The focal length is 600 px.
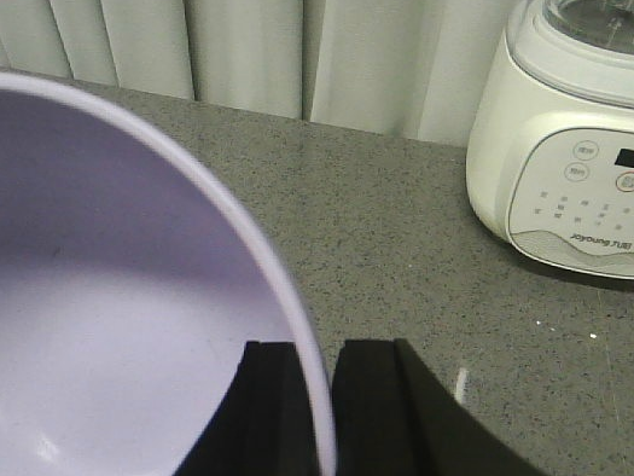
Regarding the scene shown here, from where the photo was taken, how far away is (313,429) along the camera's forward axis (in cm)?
8.7

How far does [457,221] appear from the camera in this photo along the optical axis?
0.562 m

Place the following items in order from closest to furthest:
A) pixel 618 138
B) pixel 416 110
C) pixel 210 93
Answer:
pixel 618 138
pixel 416 110
pixel 210 93

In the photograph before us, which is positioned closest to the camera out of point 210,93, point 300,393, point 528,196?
point 300,393

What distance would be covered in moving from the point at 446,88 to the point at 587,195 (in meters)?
0.224

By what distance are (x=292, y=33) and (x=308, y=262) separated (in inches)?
10.22

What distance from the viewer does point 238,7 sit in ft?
2.057

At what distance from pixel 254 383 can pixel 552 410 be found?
0.379 m

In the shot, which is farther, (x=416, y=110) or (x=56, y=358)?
(x=416, y=110)

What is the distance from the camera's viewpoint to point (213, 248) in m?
0.133

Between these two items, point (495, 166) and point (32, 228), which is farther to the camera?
point (495, 166)

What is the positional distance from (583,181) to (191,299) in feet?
1.235

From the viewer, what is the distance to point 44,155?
0.124 m

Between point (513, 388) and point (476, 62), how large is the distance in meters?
0.324

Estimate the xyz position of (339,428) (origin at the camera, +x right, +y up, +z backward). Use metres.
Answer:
(0.003, -0.028, -0.090)

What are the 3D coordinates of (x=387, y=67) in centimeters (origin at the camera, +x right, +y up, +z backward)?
(7.3, 17.9, -62.4)

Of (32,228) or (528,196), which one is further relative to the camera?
(528,196)

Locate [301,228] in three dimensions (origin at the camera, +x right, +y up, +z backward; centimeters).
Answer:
(-1.4, 0.8, -54.6)

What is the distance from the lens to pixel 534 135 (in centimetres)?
43.6

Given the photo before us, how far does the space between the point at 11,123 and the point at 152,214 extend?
0.107 feet

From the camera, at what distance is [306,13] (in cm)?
61.9

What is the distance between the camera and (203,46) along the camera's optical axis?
677 mm

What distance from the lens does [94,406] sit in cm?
15.4
